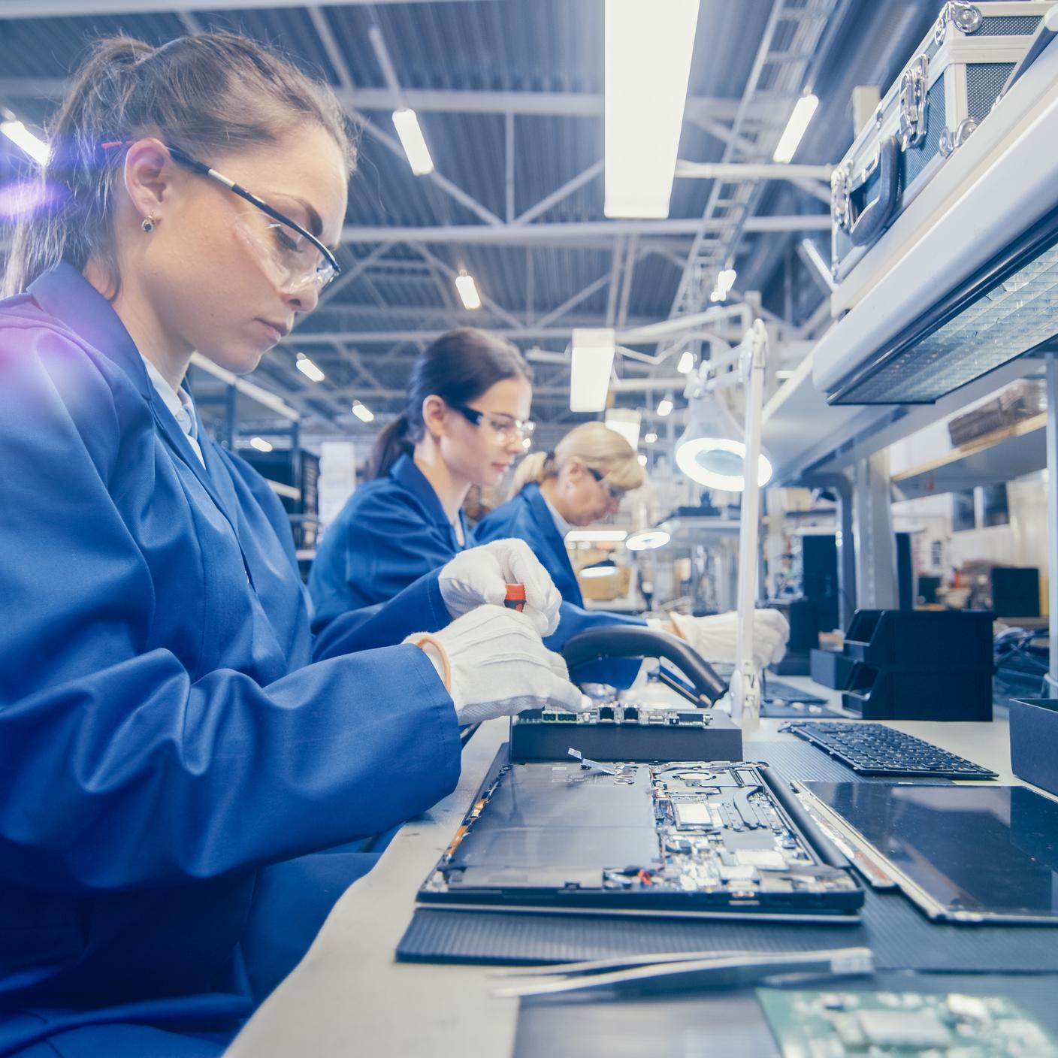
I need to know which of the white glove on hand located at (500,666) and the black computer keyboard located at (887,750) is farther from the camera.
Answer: the black computer keyboard
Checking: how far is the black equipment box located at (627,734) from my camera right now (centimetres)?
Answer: 77.0 cm
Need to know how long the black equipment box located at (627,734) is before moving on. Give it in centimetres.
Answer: 17.9 cm
